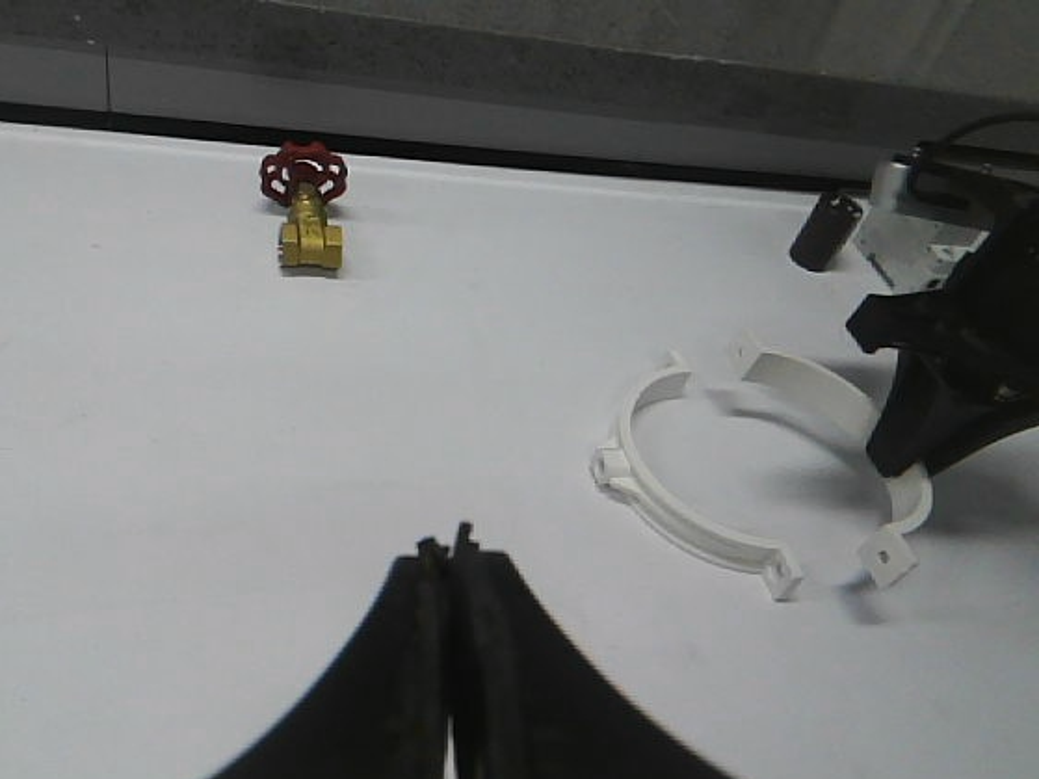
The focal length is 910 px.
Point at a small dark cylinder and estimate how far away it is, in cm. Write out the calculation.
Location: (820, 227)
Edge pixels: (805, 220), (845, 243)
Span in pixels = sqrt((845 - 805)^2 + (243 - 220)^2) = 46 px
True span: about 3.0 cm
Distance = focal length * true span / span in pixels = 910 * 3.0 / 46 = 59.3 cm
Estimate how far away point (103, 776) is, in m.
0.311
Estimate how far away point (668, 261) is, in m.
0.607
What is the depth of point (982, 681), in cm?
41.3
